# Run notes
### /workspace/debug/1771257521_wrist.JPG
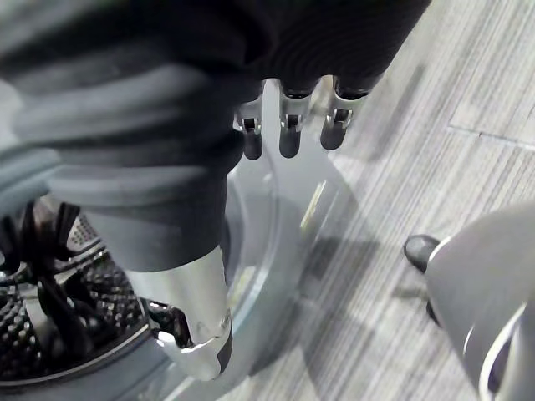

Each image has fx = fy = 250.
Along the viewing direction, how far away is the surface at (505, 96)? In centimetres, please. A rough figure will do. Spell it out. Forty-nine centimetres
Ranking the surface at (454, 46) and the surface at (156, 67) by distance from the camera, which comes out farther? The surface at (454, 46)
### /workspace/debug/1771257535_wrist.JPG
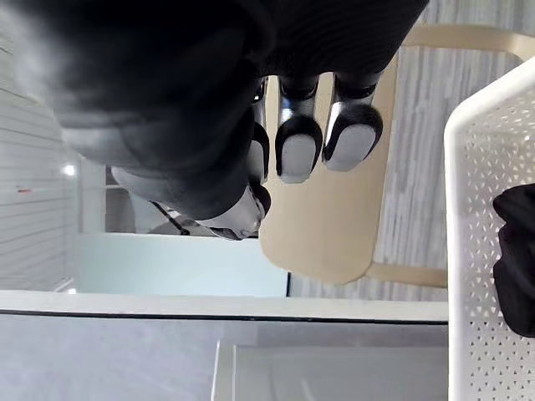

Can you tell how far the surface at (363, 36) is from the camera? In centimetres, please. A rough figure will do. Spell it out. Seven centimetres
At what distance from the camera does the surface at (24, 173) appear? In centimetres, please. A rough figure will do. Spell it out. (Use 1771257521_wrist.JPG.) Six centimetres
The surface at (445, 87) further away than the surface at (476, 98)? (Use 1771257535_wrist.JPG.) Yes
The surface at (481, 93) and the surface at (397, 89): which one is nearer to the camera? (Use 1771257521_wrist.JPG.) The surface at (481, 93)
